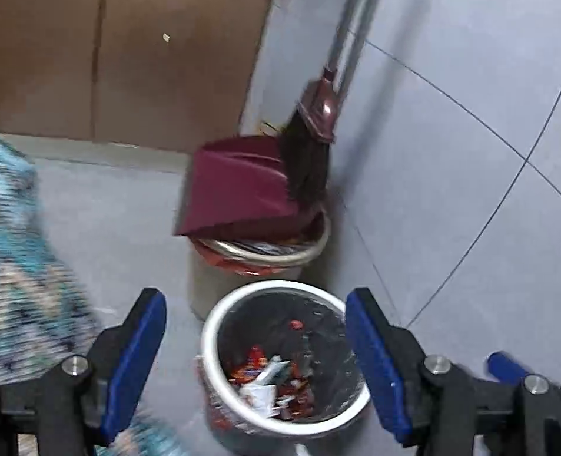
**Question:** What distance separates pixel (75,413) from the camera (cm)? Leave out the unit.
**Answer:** 5.8

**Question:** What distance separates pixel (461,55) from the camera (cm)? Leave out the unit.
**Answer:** 40.3

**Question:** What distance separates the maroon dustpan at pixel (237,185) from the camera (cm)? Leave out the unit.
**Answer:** 65.0

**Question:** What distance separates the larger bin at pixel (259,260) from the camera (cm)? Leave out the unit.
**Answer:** 56.5

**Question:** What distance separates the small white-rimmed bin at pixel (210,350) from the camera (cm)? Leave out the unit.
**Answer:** 43.4

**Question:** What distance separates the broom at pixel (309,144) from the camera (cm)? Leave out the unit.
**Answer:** 53.3

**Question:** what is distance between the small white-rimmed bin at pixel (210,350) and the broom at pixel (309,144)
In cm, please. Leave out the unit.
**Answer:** 32.5

